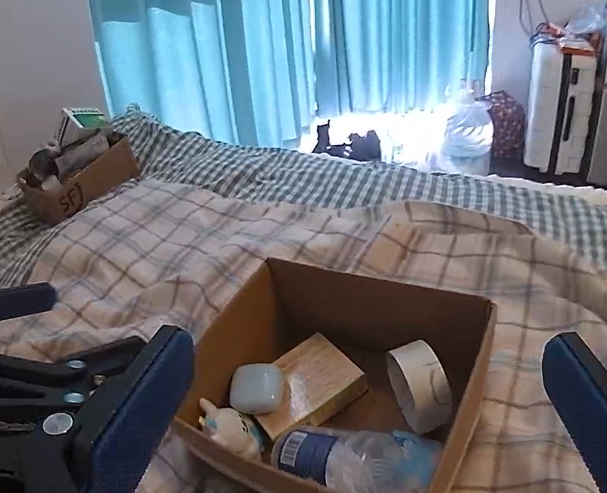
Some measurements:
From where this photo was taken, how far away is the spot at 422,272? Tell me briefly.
Looks like 51.4cm.
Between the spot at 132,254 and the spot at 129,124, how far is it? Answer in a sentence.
The distance is about 47.7cm.
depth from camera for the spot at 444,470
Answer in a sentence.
Its depth is about 25.1cm.
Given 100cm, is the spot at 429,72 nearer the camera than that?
No.
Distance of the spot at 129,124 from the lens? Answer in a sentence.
I'd say 92.3cm.
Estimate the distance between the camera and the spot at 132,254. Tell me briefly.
About 57.1cm.
